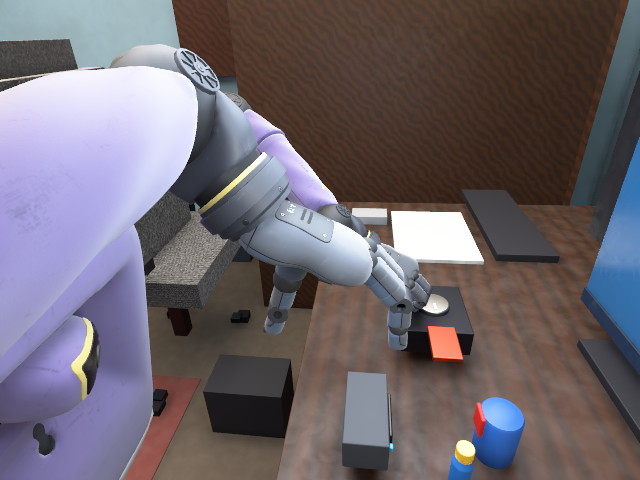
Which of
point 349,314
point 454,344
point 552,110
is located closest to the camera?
point 454,344

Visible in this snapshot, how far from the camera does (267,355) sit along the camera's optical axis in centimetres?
180.9

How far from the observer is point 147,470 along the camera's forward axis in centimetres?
133.9

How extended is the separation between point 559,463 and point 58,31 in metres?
3.09

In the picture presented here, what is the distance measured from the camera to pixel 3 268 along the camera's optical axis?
99mm

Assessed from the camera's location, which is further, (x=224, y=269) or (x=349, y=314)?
(x=224, y=269)

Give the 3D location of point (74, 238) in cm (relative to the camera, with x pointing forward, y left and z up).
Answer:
(12.4, 7.8, 0.0)

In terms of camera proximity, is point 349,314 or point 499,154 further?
point 499,154

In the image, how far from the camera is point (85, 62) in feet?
8.01

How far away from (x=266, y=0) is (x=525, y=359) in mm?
1441

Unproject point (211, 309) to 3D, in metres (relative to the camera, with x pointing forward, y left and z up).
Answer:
(2.125, 0.590, -0.378)

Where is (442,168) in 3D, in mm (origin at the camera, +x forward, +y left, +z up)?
(1660, -520, 304)

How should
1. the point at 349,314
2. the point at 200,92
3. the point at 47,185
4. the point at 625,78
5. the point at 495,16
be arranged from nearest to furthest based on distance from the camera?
1. the point at 47,185
2. the point at 200,92
3. the point at 349,314
4. the point at 495,16
5. the point at 625,78

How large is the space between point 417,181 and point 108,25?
6.773ft

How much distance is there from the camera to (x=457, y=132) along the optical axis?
62.35 inches

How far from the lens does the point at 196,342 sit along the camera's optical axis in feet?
6.24

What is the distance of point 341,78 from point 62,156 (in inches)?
61.01

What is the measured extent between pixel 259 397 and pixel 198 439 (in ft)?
1.07

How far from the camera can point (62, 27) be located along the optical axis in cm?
236.0

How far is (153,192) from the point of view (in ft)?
0.58

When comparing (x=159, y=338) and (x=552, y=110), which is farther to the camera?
(x=159, y=338)

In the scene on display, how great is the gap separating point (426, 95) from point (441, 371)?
1.18m

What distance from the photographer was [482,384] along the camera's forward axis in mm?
662
